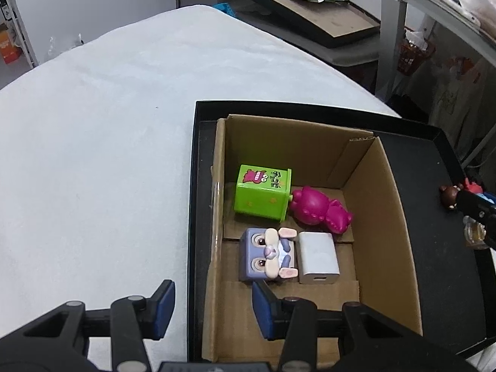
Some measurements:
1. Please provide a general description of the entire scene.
An open cardboard box sits in a black tray, beside a surface covered with white cloth. Inside the box are a green block, a magenta toy figure, and a purple and white cube with an animal face attached to a white block. Black gripper fingers are visible along the bottom of the view, and assorted items appear in the background.
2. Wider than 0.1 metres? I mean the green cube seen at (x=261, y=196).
No.
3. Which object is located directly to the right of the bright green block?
A glossy magenta toy figure
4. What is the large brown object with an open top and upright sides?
A cardboard box
